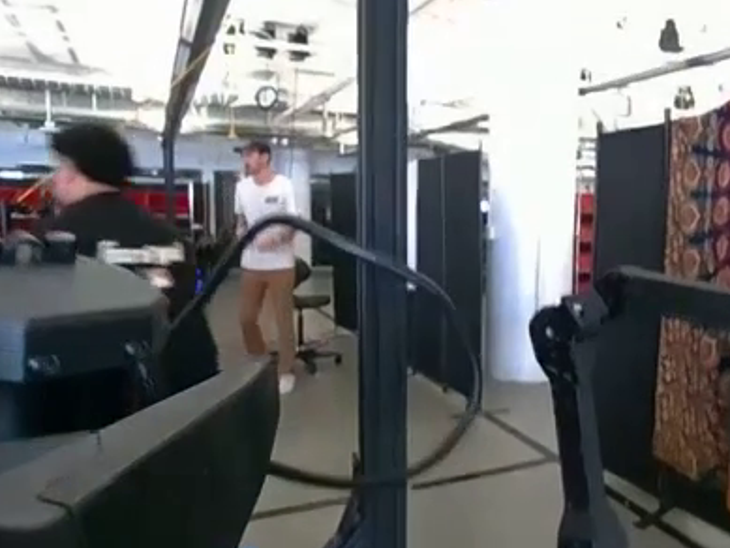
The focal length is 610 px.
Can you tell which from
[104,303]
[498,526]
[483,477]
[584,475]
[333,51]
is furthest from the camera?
[333,51]

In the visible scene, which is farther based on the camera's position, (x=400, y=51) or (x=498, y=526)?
(x=498, y=526)

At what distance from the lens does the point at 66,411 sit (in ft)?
0.638

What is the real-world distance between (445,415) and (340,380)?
1152 millimetres

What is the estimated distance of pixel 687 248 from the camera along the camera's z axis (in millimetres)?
2141

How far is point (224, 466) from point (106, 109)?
5.787 m

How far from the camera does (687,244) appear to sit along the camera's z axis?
2140mm

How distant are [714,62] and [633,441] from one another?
2.618 m

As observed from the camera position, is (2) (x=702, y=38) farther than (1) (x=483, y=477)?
Yes

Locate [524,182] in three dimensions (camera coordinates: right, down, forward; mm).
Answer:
(1146, -653, 4248)

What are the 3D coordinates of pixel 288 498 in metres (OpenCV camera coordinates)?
(-0.350, 1.053, 2.922)

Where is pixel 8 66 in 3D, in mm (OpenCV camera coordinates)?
(-2728, -1608, 5146)

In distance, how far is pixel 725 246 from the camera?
1939 mm

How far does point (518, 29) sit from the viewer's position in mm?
4188

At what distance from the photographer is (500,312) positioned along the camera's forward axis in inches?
169.50

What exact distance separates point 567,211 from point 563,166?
1.062ft

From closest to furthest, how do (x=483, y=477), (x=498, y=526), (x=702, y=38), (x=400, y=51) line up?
(x=400, y=51)
(x=498, y=526)
(x=483, y=477)
(x=702, y=38)

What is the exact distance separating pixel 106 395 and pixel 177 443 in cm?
13.9

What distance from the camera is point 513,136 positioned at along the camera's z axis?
4.256m

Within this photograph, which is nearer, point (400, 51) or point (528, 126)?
point (400, 51)

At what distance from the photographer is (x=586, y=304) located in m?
0.633

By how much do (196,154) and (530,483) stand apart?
12.307 feet

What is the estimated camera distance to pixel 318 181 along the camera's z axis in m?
5.257
